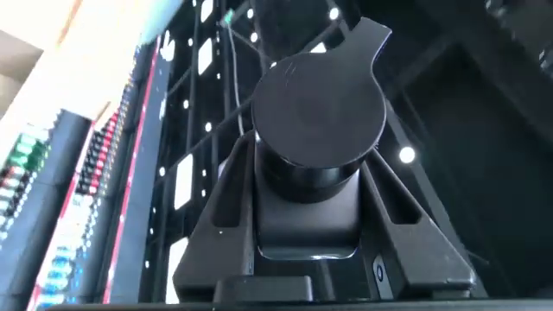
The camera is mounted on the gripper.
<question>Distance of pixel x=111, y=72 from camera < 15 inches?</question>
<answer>No.</answer>
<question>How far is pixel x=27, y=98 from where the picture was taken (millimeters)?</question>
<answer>Somewhere near 591 millimeters.</answer>
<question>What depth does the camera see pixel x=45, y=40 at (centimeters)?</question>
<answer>Looks like 70.9 centimeters.</answer>
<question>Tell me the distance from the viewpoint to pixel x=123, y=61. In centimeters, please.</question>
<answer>I'd estimate 100.4 centimeters.</answer>
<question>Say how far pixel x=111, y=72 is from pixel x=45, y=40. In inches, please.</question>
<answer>Around 9.4 inches, point to point.</answer>
